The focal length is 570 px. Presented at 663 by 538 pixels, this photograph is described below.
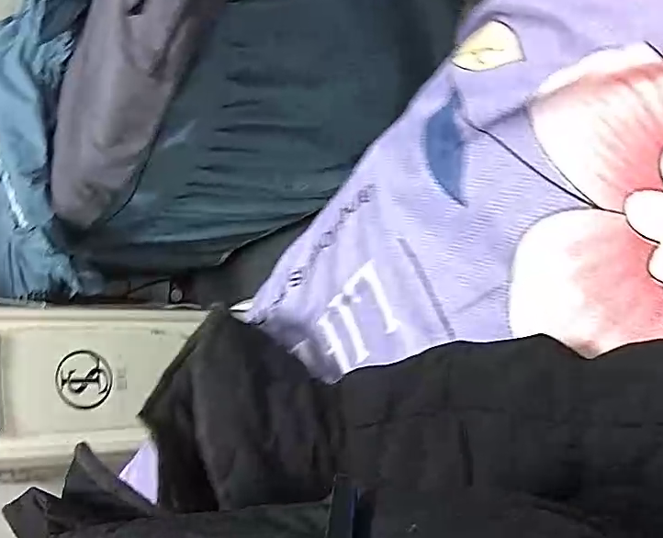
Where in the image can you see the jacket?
(653,413)

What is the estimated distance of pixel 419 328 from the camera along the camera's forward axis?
0.251 m

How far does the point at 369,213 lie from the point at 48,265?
3.988 ft

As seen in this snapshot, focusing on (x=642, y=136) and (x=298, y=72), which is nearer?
(x=642, y=136)

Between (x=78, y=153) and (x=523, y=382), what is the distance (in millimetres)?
1069

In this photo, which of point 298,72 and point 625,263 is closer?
point 625,263

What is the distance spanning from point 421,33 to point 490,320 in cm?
58.7

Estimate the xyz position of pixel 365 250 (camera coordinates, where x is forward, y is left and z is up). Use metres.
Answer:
(0.287, -0.017, 0.010)

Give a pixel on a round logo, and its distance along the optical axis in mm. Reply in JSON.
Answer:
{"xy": [84, 381], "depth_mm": 1167}

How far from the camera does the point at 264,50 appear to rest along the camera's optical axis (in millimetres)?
680

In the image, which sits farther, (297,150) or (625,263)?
(297,150)

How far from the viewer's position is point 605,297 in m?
0.176

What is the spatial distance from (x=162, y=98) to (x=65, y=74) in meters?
0.752

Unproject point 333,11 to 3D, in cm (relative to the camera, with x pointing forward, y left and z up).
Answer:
(62.3, 0.2, 30.7)

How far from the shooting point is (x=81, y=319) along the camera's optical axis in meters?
1.198

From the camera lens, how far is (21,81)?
1.284 m

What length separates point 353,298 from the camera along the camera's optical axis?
0.289m

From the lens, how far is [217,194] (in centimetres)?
118.0

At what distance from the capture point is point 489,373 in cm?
19.1
